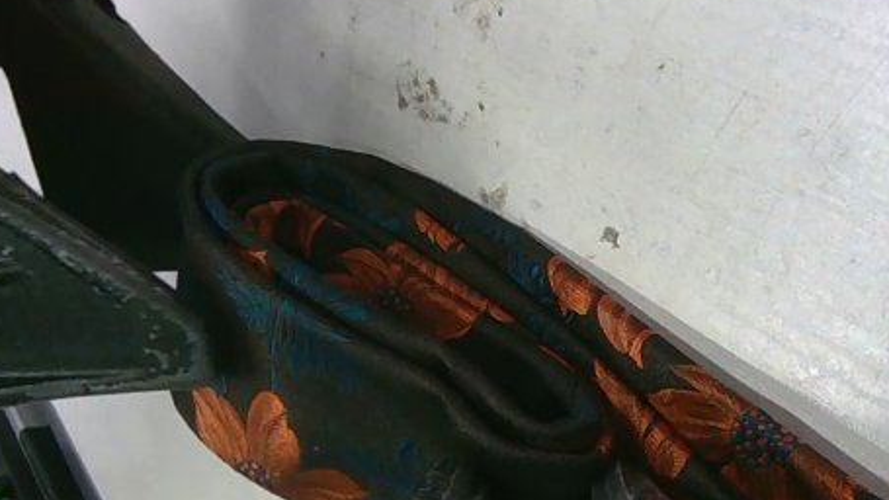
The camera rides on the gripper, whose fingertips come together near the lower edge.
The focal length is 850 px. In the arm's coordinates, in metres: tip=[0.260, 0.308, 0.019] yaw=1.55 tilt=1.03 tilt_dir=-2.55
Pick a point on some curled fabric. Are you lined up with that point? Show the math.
Curled fabric: at (428, 352)
Where the gripper would land if it went straight down: (597, 467)
Error right in the picture ~ -0.013 m
Error up in the picture ~ 0.022 m
Picture right, in the arm's axes = (cos(yaw), sin(yaw)) = (cos(1.55), sin(1.55)) = (0.021, 1.000)
Picture up, in the arm's axes = (-sin(yaw), cos(yaw)) = (-1.000, 0.021)
Move = error right * picture right + error up * picture up = -0.013 * (0.021, 1.000) + 0.022 * (-1.000, 0.021) = (-0.022, -0.013) m
Target = tip + move = (0.260, 0.308) + (-0.022, -0.013) = (0.238, 0.295) m
Distance to move = sqrt((-0.022)**2 + (-0.013)**2) = 0.026 m
Lined up (within 0.02 m)? 0.026 >= 0.02, so no
